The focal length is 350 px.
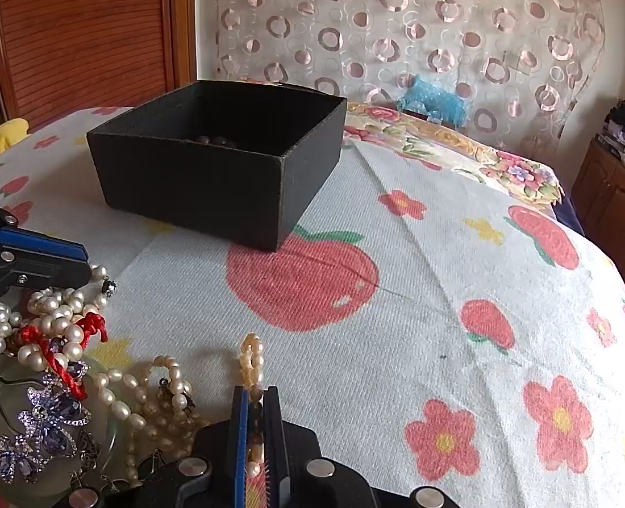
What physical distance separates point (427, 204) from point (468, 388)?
0.490 ft

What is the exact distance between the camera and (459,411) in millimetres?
129

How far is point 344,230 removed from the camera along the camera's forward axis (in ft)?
0.694

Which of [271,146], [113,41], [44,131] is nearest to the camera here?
[271,146]

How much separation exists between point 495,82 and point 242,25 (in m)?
1.506

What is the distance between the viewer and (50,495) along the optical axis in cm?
7.5

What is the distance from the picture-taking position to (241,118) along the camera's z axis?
268 mm

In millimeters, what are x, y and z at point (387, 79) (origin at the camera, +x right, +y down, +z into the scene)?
(468, -1029, 1842)

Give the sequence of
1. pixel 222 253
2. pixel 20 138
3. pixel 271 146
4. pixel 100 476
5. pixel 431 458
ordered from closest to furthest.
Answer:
pixel 100 476 → pixel 431 458 → pixel 222 253 → pixel 271 146 → pixel 20 138

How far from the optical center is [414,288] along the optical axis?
182 millimetres

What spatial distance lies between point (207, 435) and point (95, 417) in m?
0.052

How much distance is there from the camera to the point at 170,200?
0.185m

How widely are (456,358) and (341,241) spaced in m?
0.092

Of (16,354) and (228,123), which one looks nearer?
(16,354)

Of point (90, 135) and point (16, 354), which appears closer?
point (16, 354)

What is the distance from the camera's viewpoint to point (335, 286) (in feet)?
0.572

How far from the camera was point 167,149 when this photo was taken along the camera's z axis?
0.534 feet

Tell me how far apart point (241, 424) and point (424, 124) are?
138.3cm

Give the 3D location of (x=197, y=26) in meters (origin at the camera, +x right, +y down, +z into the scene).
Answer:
(-0.667, -1.554, 1.883)

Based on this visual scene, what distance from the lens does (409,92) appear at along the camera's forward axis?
1842 millimetres

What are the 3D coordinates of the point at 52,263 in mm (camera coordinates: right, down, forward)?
(-121, 0, 132)

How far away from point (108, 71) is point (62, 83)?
0.626 ft

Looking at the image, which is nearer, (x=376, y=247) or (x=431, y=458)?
(x=431, y=458)
